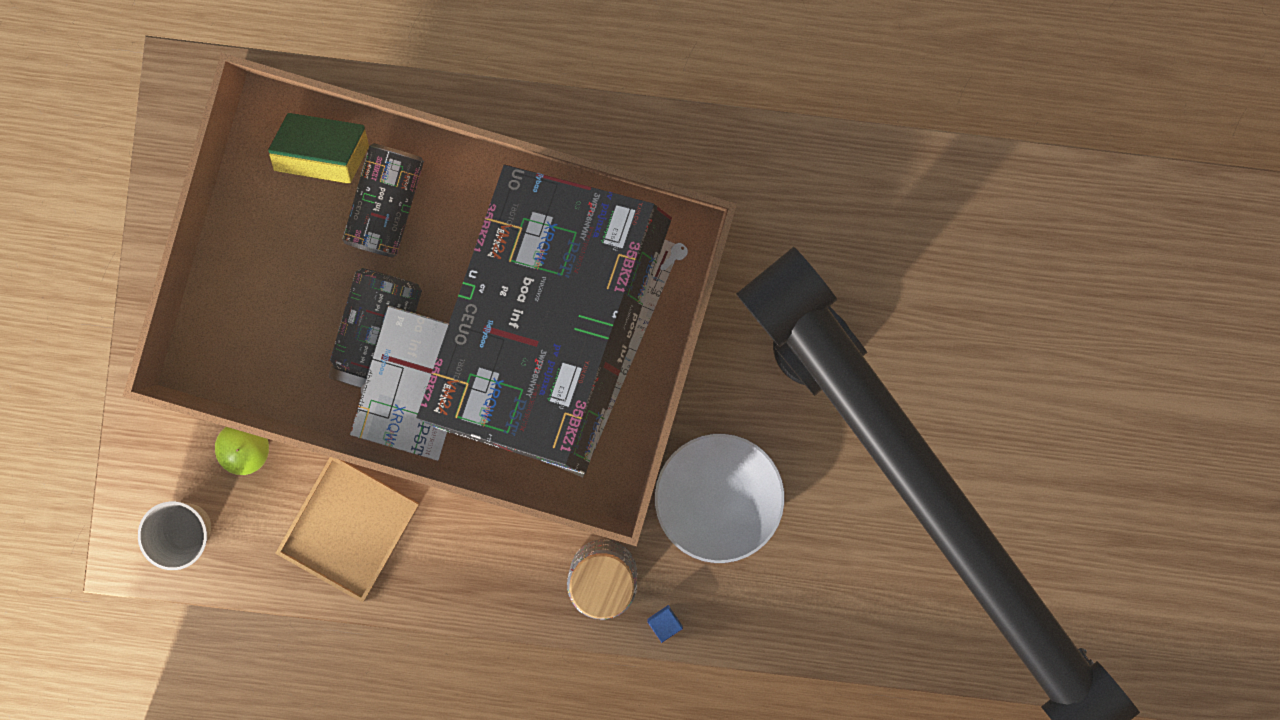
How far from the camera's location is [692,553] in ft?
10.340

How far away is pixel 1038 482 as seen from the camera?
3190 mm

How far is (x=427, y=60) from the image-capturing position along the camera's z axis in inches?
148.56

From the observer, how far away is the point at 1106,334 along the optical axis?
3.183 metres

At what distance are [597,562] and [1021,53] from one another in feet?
3.732

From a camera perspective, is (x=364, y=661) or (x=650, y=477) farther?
(x=364, y=661)

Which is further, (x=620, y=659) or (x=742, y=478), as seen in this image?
(x=620, y=659)

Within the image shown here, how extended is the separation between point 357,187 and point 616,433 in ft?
1.376

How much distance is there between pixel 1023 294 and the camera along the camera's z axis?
3.182 m

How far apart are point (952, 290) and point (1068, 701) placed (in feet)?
1.872

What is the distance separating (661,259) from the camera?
125.10 inches

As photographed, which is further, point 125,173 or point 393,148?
point 125,173

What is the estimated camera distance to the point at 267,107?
3.172m

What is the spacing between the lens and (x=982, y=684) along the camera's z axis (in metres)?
3.199

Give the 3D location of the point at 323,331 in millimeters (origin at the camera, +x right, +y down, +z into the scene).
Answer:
(-374, -34, 3181)

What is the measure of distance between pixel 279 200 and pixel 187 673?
91.7 centimetres

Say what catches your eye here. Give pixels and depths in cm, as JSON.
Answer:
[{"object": "key", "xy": [675, 255], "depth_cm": 317.4}, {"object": "sponge", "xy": [318, 147], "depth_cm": 310.2}]

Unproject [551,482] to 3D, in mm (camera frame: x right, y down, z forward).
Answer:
(-105, 145, 3187)
